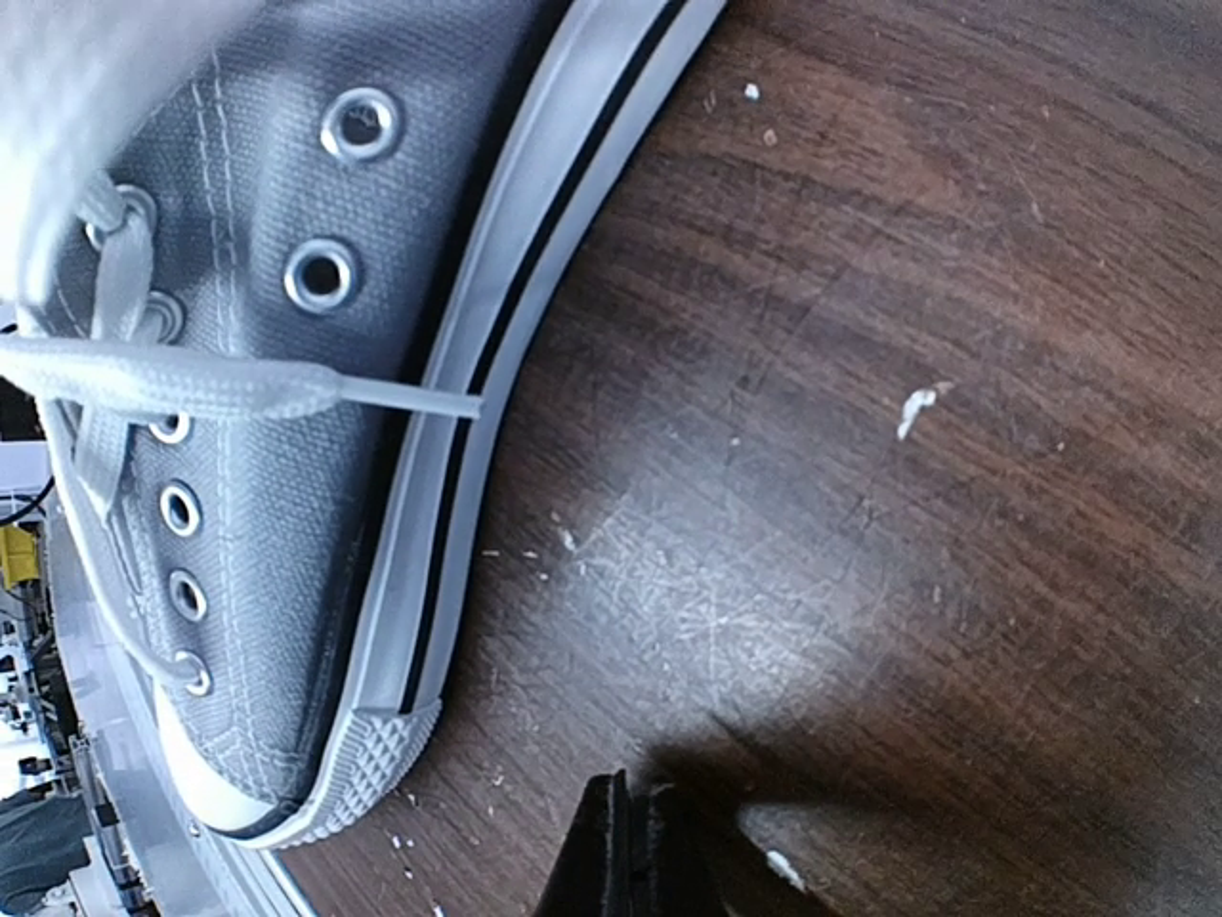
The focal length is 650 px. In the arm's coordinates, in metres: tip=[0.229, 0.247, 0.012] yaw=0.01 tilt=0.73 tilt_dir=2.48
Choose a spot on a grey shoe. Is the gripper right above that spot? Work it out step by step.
Grey shoe: pixel (375, 180)
Going straight down, the gripper lands at: (642, 793)
Error right in the image ≈ -0.010 m
Error up in the image ≈ 0.087 m
Image right, in the arm's axes = (cos(yaw), sin(yaw)) = (cos(0.01), sin(0.01)) = (1.000, 0.010)
Image up, in the arm's axes = (-sin(yaw), cos(yaw)) = (-0.010, 1.000)
Move = error right * image right + error up * image up = -0.010 * (1.000, 0.010) + 0.087 * (-0.010, 1.000) = (-0.011, 0.087) m
New position = tip + move = (0.229, 0.247) + (-0.011, 0.087) = (0.218, 0.334) m
Distance to move = sqrt((-0.011)^2 + 0.087^2) = 0.088 m
Lined up (within 0.02 m)? 0.088 >= 0.02, so no
